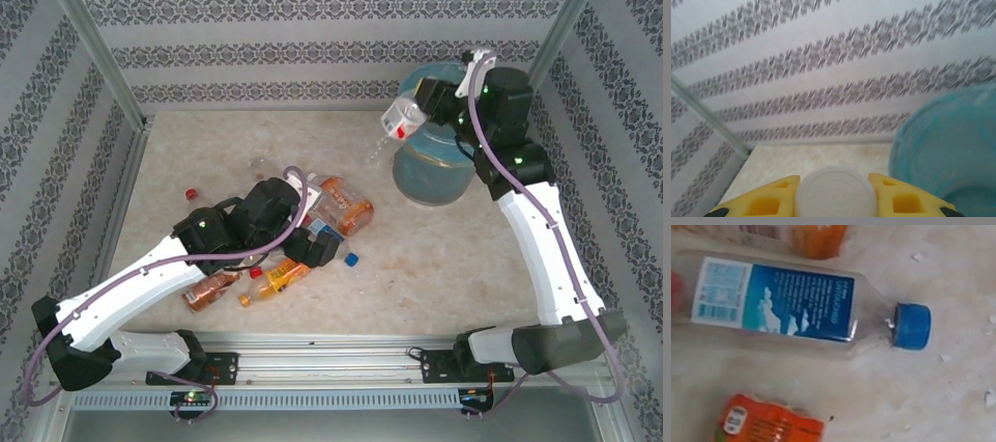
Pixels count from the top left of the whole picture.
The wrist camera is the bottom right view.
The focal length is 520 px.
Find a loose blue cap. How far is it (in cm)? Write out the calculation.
Position in the image: (911, 325)
Edges: (909, 349), (914, 304)
Size in the image = √((914 − 909)² + (349 − 304)²) = 45 px
Physical size ≈ 2.9 cm
Depth = focal length × physical size / size in the image = 520 × 2.9 / 45 = 33.5 cm
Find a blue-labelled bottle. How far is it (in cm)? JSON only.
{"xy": [775, 301], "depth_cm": 30.4}
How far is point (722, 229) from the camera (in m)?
0.34
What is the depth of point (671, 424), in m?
0.33
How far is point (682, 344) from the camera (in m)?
0.34
